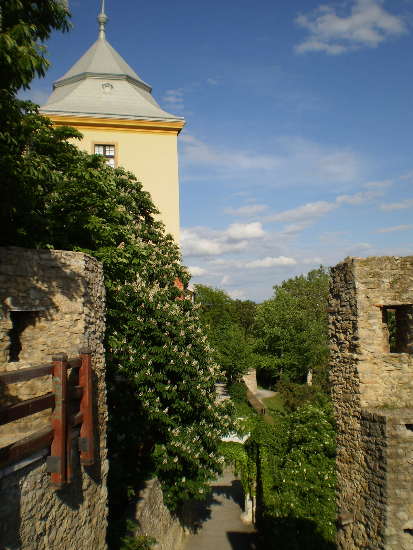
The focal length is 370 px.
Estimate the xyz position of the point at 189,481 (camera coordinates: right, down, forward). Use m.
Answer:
(-0.45, 5.37, 9.55)

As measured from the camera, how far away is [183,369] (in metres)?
8.75

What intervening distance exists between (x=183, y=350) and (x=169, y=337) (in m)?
0.50

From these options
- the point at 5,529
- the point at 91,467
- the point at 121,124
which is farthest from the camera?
the point at 121,124

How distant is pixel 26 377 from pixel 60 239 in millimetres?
4331

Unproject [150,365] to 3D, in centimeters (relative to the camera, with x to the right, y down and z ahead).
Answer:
(-131, 212, 859)

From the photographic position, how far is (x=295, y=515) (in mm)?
8508

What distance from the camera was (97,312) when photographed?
5.12 meters

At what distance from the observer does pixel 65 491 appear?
12.8 feet

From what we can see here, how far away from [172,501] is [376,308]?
7526 millimetres

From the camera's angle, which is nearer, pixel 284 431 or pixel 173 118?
pixel 284 431

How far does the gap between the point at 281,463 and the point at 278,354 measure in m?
26.2

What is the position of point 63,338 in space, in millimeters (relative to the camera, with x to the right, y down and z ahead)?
(-1723, 759, 4430)

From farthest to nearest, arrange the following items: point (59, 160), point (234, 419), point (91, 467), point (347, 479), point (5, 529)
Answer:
1. point (234, 419)
2. point (59, 160)
3. point (347, 479)
4. point (91, 467)
5. point (5, 529)

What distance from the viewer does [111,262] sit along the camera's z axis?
324 inches

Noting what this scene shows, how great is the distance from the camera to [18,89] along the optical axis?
4469 millimetres

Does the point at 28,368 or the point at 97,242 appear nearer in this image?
the point at 28,368

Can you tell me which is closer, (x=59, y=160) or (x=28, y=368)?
(x=28, y=368)

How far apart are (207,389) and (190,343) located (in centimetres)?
154

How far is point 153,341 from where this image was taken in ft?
29.5

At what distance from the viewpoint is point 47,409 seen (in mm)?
4191

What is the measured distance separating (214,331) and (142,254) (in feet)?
69.1

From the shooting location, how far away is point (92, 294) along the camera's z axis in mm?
4930
